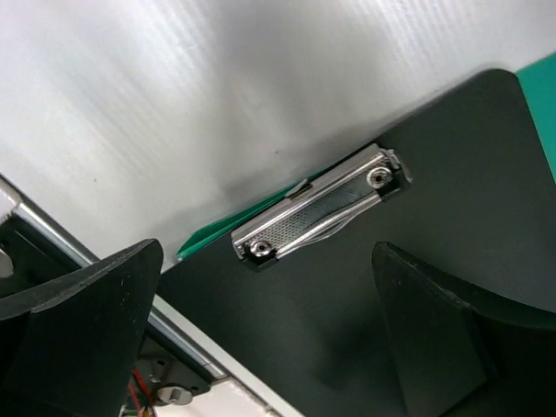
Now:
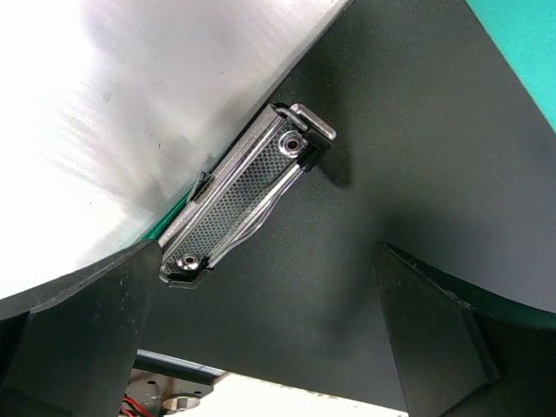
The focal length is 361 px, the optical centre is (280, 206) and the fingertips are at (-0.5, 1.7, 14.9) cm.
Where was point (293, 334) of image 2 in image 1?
[306, 348]
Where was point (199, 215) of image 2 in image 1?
[289, 211]
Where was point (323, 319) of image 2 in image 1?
[335, 339]
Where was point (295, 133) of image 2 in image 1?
[384, 170]
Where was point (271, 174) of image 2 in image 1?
[355, 196]
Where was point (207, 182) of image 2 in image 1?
[306, 187]
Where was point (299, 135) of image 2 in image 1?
[387, 172]
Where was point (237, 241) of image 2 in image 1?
[307, 242]
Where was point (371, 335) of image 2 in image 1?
[367, 371]
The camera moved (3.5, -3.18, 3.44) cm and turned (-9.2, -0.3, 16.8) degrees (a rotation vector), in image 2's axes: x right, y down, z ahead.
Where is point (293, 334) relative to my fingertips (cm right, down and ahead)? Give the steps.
Same point in image 1: (306, 348)
Lens distortion: small
Without the rotation = (306, 348) rotated by (9.2, 0.3, -16.8) degrees = (337, 272)
Parallax in y = 272 − 334 = -62 px
Pixels from centre = 272 − 206 = 66 px
Depth = (focal length × move down − pixels from centre × move ahead) ÷ parallax = (361 × (-3.18) − 66 × 3.44) ÷ (-62) = (-1147.98 − 227.04) ÷ (-62) = -1375.02 ÷ (-62) = 22.2 cm
Right of the camera = (x − centre x) × depth ÷ focal length = (293 − 280) × 22.2 ÷ 361 = 0.8 cm
Down from the camera = (y − centre y) × depth ÷ focal length = (334 − 206) × 22.2 ÷ 361 = 7.9 cm
From the fingertips = (right, down, depth) − fingertips = (0.8, 7.9, 22.2) − (-0.5, 1.7, 14.9) = (1.3, 6.2, 7.3) cm
Is that point where the fingertips would close? no
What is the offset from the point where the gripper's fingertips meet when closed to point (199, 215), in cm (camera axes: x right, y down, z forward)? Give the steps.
Same point in image 1: (289, 211)
Lens distortion: small
Without the rotation = (289, 211) rotated by (9.2, 0.3, -16.8) degrees = (284, 150)
Parallax in x = 284 − 199 = 85 px
Pixels from centre = 284 − 280 = 4 px
Depth = (focal length × move right − pixels from centre × move ahead) ÷ parallax = (361 × 3.5 − 4 × 3.44) ÷ 85 = (1263.5 − 13.76) ÷ 85 = 1249.74 ÷ 85 = 14.7 cm
Right of the camera = (x − centre x) × depth ÷ focal length = (199 − 280) × 14.7 ÷ 361 = -3.3 cm
Down from the camera = (y − centre y) × depth ÷ focal length = (215 − 206) × 14.7 ÷ 361 = 0.4 cm
From the fingertips = (right, down, depth) − fingertips = (-3.3, 0.4, 14.7) − (-0.5, 1.7, 14.9) = (-2.8, -1.3, -0.2) cm
Is that point where the fingertips would close? maybe
